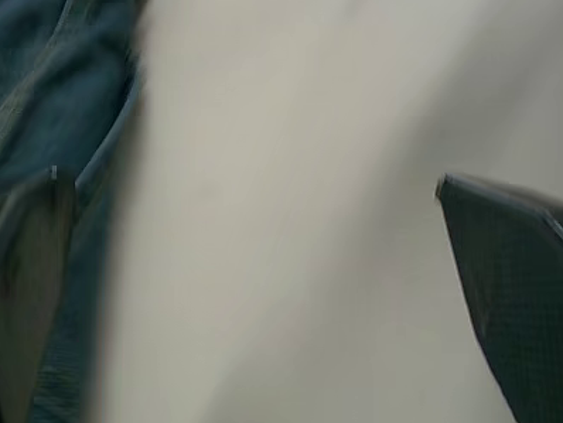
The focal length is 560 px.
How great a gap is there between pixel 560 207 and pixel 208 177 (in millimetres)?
111

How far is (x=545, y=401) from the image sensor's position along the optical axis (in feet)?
0.25

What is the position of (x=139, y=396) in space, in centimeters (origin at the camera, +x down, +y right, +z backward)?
(4.6, -3.6, -13.9)

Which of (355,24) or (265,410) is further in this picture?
(355,24)

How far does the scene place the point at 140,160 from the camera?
0.18 meters

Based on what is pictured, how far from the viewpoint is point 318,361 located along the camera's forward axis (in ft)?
0.44

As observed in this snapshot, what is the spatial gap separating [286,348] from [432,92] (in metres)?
0.08

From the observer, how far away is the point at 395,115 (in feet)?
0.54

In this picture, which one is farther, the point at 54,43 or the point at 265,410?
the point at 54,43

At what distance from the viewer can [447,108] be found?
0.529 feet

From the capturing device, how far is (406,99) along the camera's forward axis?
167 mm

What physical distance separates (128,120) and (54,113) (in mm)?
29

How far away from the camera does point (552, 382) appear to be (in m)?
0.07

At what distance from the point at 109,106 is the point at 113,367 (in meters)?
0.09

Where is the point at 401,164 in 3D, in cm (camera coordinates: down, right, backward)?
(-1.3, 3.2, -15.7)

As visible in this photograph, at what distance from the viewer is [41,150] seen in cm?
16.5

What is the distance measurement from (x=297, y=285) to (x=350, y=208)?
0.03 m

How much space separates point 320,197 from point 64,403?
0.277ft

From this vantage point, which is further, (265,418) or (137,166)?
(137,166)

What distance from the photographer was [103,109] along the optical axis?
179 millimetres

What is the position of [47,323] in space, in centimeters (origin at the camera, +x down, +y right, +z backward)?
(1.6, -3.4, -7.8)
